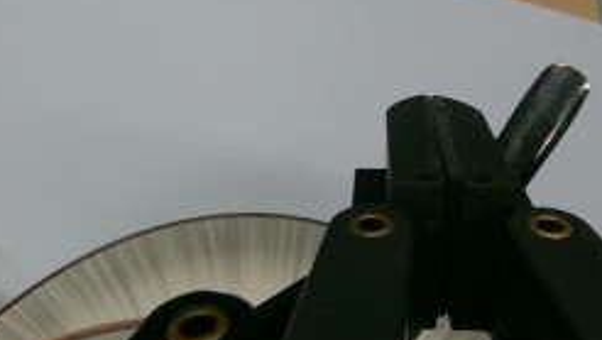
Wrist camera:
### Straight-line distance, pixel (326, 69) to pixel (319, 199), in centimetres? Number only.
8.6

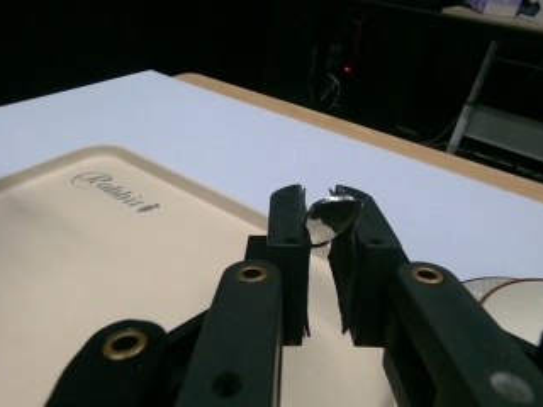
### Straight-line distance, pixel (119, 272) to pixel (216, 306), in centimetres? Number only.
30.6

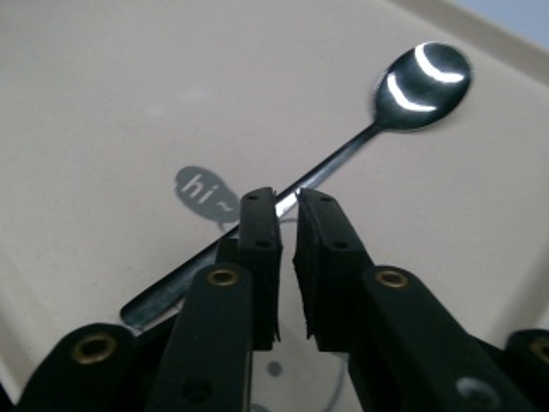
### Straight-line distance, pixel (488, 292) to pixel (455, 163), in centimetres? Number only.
6.7

